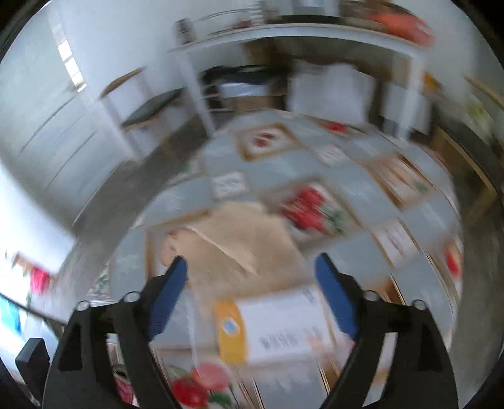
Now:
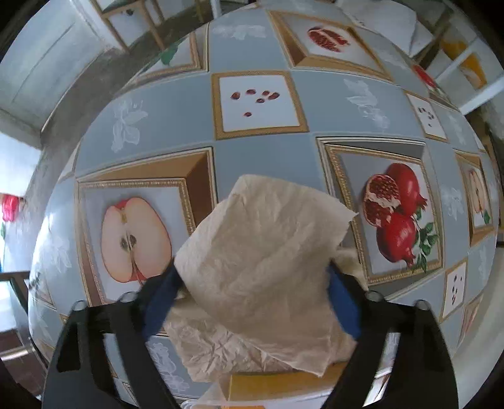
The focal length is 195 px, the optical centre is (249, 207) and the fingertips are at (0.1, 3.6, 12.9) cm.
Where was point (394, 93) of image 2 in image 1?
[304, 154]
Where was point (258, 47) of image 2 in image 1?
[229, 159]
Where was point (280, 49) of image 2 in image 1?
[239, 157]
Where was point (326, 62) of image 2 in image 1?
[263, 154]
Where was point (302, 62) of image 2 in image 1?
[250, 159]
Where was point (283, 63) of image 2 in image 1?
[240, 164]
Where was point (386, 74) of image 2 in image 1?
[300, 145]
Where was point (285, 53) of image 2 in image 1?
[241, 158]
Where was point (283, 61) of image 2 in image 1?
[240, 163]
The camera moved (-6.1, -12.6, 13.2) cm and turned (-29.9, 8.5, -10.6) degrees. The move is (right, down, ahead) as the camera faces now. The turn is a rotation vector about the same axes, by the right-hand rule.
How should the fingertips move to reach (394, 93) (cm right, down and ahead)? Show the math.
Match in image 1: (304, 154)
Lens distortion: too large to triangulate
Depth ≈ 13.5 cm
Right of the camera ≈ 15.4 cm
Down from the camera ≈ -12.1 cm
From the fingertips = (right, down, depth) - fingertips = (15.4, -12.1, 13.5) - (0.1, 3.6, 12.9) = (15.3, -15.7, 0.6) cm
Between the fingers? no
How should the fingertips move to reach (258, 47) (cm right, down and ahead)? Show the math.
Match in image 1: (229, 159)
Lens distortion: noticeable, but triangulation still works here
Without the rotation = (229, 159) rotated by (29.9, -8.5, 10.6) degrees = (211, 9)
Parallax in x = 211 - 258 = -47 px
Pixels from centre = 211 - 249 = -38 px
Depth = (focal length · move right - pixels from centre · move ahead) / parallax = (195 · (-6.1) - (-38) · 13.2) / (-47) = (-1189.5 - (-501.6)) / (-47) = -687.9 / (-47) = 14.6 cm
Right of the camera ≈ 1.0 cm
Down from the camera ≈ -16.2 cm
From the fingertips = (right, down, depth) - fingertips = (1.0, -16.2, 14.6) - (0.1, 3.6, 12.9) = (0.9, -19.8, 1.7) cm
Between the fingers? no
